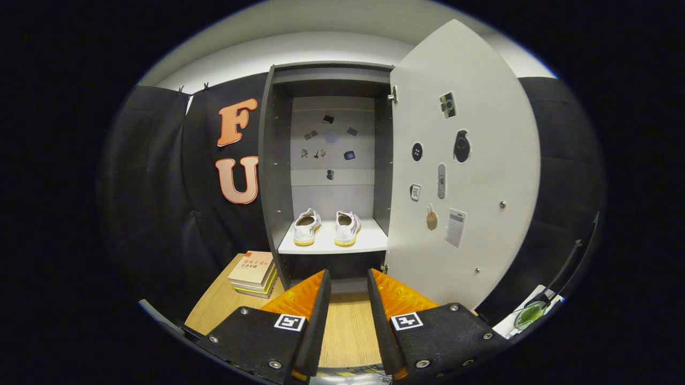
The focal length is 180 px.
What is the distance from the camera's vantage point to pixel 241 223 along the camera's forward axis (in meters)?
0.862

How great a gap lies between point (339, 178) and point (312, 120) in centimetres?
30.9

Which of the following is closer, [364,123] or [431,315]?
[431,315]

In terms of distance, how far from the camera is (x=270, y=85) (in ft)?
1.095

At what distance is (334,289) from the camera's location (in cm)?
49.6

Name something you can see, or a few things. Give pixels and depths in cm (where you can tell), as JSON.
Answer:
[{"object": "wooden table", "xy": [348, 331]}, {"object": "grey shoe cabinet", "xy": [275, 160], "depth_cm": 48.9}, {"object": "white shelf", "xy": [369, 243], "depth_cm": 49.1}]

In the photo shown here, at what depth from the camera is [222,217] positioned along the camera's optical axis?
844 millimetres

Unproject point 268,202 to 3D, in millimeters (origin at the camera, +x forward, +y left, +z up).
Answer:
(431, 207, -9)

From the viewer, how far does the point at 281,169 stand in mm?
552

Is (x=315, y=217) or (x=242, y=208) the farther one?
(x=242, y=208)

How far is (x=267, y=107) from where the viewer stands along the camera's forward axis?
356 mm

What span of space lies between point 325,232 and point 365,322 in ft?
1.268

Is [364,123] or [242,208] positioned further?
[242,208]

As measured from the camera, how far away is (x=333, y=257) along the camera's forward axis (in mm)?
707

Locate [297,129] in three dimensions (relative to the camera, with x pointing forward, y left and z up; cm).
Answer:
(65.2, 20.6, 33.4)

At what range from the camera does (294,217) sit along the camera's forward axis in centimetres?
73.1

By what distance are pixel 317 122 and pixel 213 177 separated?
690 mm

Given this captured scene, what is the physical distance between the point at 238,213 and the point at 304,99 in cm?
75.2
